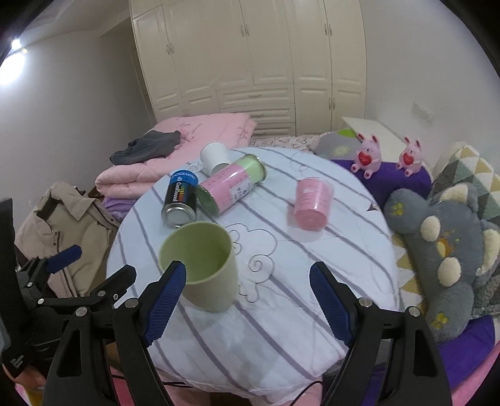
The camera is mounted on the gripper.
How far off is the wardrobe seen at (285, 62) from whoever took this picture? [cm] 140.6 centimetres.
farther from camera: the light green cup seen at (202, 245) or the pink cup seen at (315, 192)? The pink cup.
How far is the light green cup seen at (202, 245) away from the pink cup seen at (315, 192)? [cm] 18.6 centimetres.
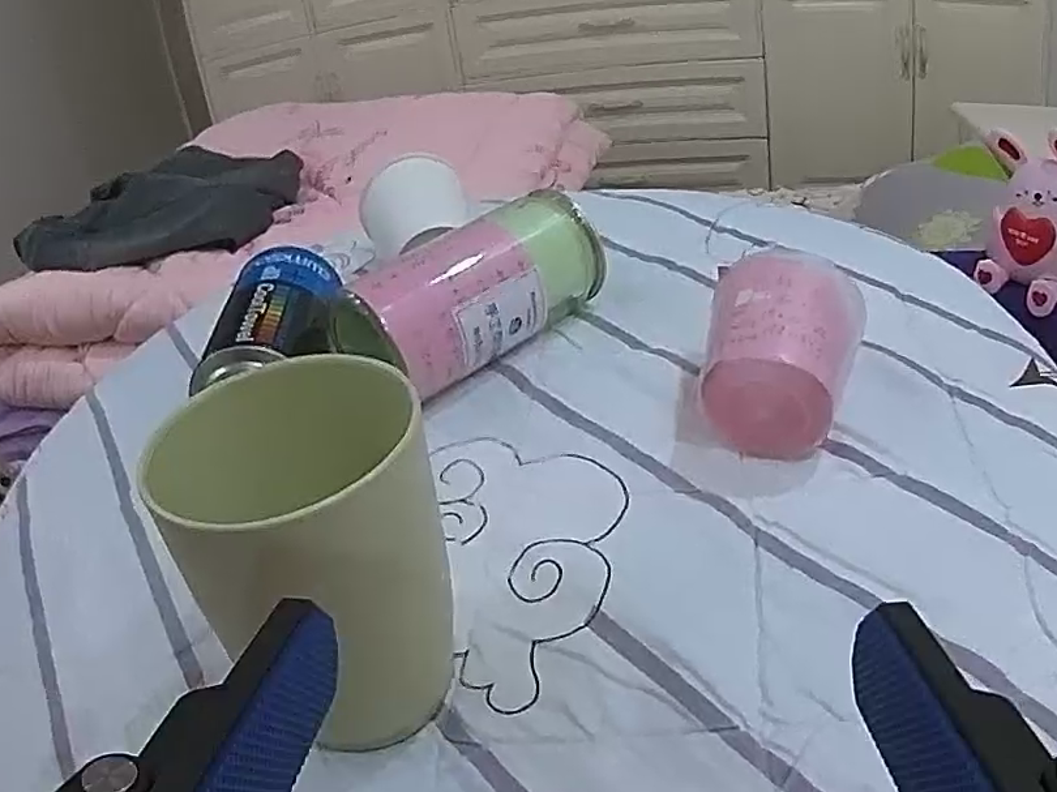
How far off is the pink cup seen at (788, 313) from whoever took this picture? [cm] 30.9 centimetres.
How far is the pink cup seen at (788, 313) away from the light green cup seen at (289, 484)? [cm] 19.6 centimetres.
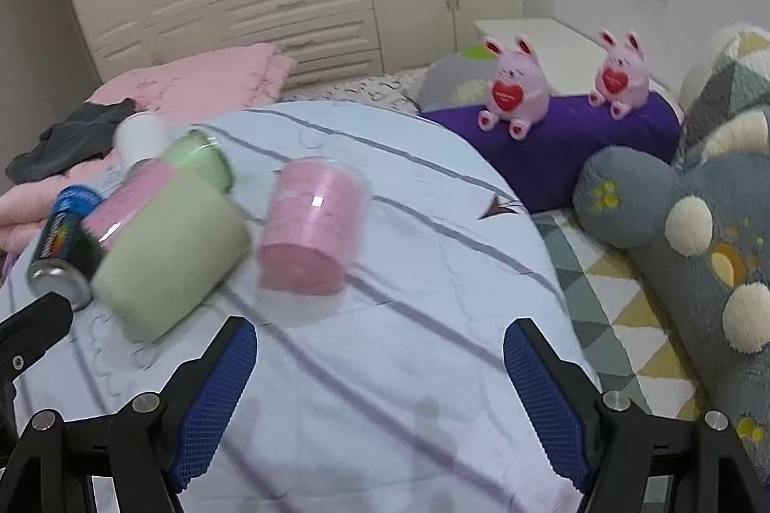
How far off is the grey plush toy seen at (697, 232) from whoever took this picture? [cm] 43.3 centimetres.
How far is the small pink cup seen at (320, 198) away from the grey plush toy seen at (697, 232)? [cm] 54.1 centimetres.
